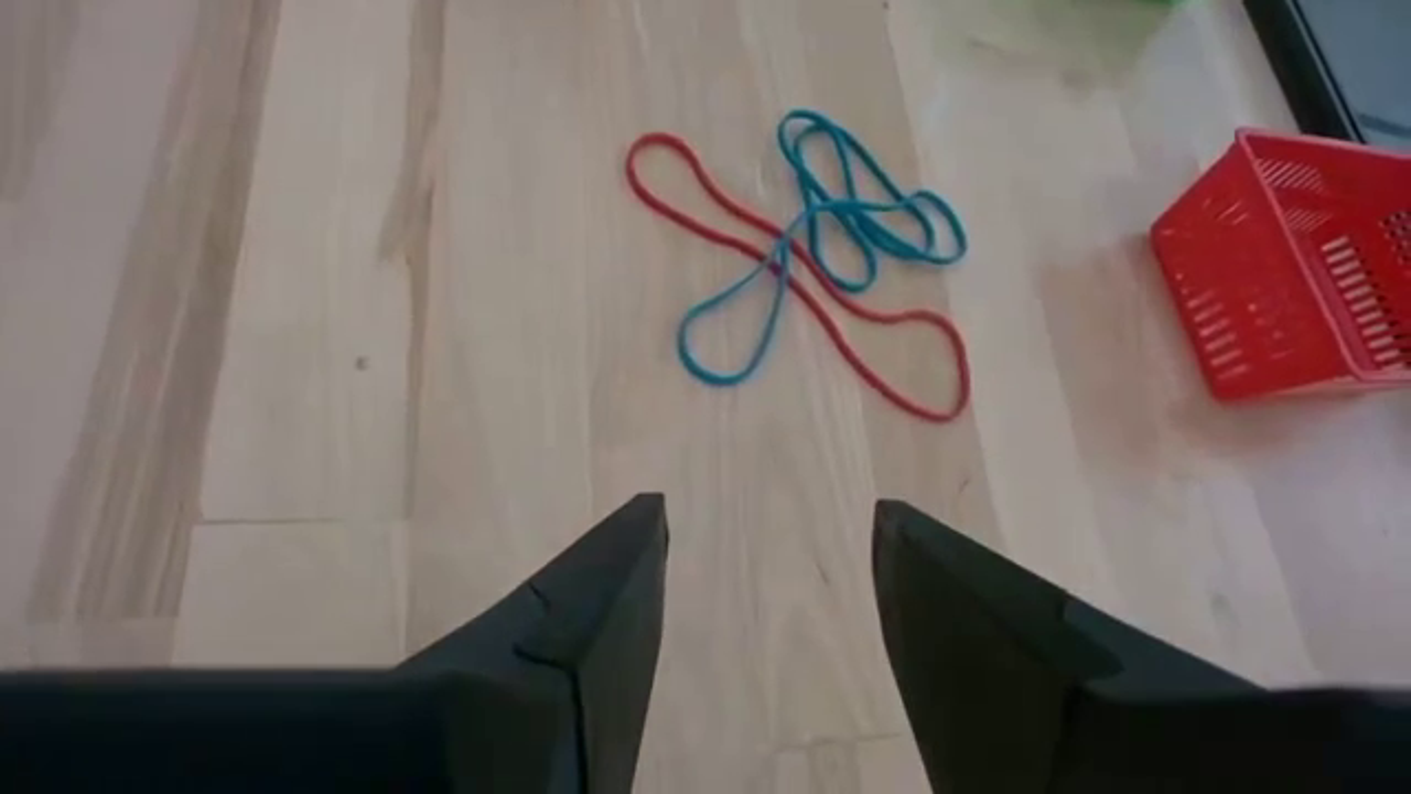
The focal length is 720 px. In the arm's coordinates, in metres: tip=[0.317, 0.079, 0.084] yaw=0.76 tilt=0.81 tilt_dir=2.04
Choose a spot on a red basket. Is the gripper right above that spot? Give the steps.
Red basket: pixel (1282, 241)
Where the gripper would land: (645, 602)
Gap right in the image ≈ 0.236 m
Gap up in the image ≈ 0.139 m
Image right, in the arm's axes = (cos(yaw), sin(yaw)) = (cos(0.76), sin(0.76)) = (0.725, 0.689)
Image up, in the arm's axes = (-sin(yaw), cos(yaw)) = (-0.689, 0.725)
Move = gap right · image right + gap up · image up = 0.236 · (0.725, 0.689) + 0.139 · (-0.689, 0.725) = (0.075, 0.263) m
New position = tip + move = (0.317, 0.079) + (0.075, 0.263) = (0.392, 0.342) m
Length of the move = √(0.075² + 0.263²) = 0.273 m
Lined up (within 0.02 m)? 0.273 ≥ 0.02, so no
